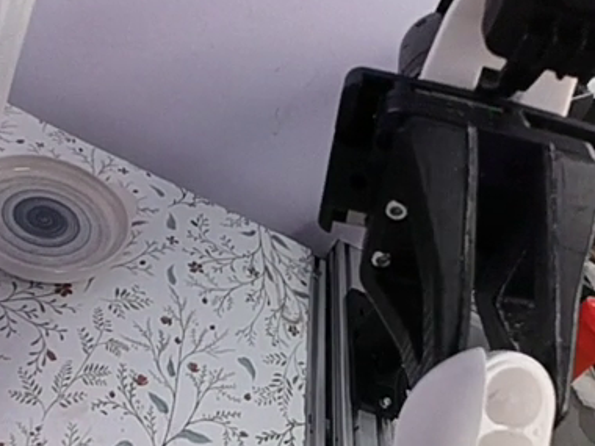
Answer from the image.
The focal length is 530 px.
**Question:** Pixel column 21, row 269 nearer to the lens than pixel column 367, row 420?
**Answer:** yes

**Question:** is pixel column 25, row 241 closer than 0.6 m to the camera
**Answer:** yes

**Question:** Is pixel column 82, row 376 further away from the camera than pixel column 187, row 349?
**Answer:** no

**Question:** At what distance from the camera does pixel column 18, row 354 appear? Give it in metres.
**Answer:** 0.385 m

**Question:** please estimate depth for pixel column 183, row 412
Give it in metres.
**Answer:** 0.427 m

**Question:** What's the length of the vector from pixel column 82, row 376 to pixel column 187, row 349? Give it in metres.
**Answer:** 0.111 m

